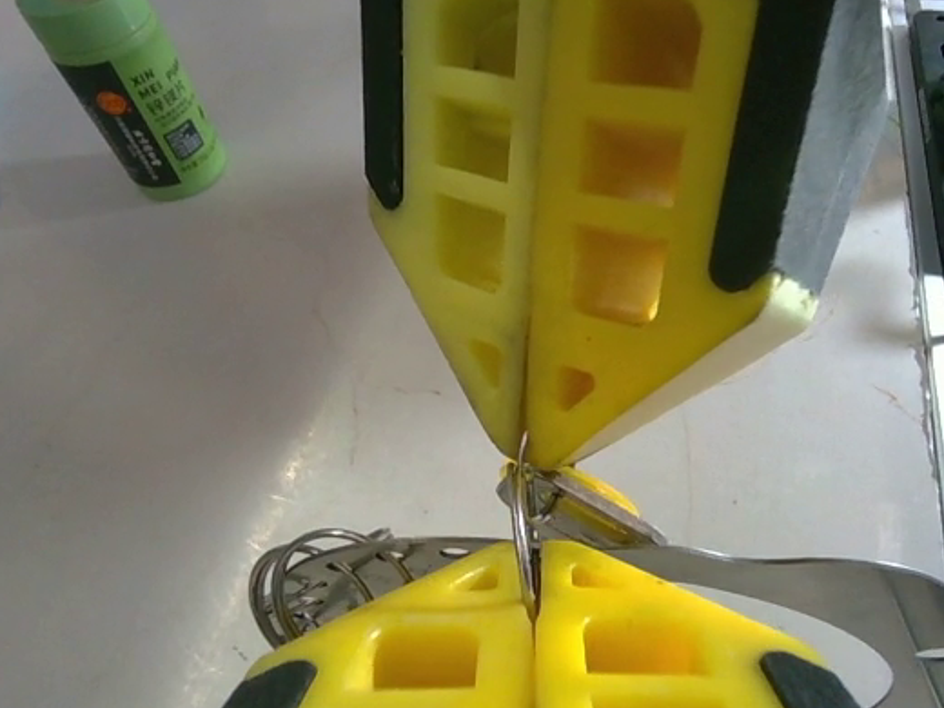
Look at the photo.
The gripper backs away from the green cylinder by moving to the right.
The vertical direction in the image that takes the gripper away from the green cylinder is down.
